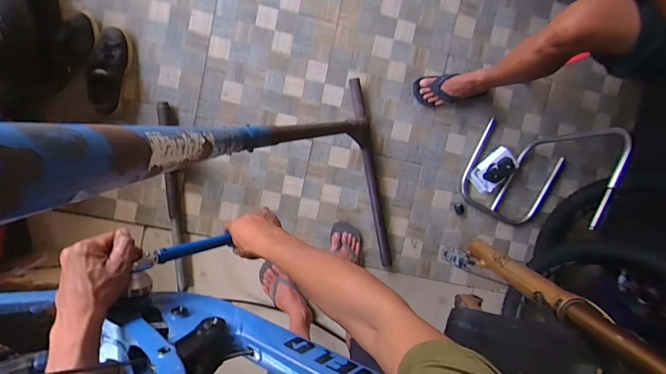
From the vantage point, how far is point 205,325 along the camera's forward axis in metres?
0.479

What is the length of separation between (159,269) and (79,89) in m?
0.614

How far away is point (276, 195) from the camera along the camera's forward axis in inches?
47.83

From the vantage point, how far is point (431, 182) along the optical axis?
4.143 ft

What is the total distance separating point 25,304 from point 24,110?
2.743 feet

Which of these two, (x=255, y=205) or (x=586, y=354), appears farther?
(x=255, y=205)

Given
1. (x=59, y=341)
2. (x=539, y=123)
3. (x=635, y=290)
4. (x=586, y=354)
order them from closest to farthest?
(x=59, y=341)
(x=586, y=354)
(x=635, y=290)
(x=539, y=123)

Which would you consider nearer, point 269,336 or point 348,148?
point 269,336

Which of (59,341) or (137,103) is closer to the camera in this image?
(59,341)

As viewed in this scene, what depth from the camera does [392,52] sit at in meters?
1.201

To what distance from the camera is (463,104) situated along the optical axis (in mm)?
1234

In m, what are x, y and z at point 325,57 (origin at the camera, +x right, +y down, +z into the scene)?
(-0.027, -0.437, 1.189)

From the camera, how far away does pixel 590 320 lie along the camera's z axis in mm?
517

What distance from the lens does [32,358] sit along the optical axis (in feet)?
1.549

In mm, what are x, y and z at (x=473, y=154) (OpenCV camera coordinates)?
(501, -116, 1257)

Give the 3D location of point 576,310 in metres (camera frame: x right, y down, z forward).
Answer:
(0.372, 0.189, 0.539)

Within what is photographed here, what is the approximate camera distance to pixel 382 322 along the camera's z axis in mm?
390

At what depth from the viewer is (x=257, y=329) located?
1.610 ft

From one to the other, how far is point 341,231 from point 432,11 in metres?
0.813

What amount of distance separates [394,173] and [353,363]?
2.835ft

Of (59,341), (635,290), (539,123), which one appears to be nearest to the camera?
(59,341)

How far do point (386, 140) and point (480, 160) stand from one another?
34.1cm

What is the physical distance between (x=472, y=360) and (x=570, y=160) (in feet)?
3.989
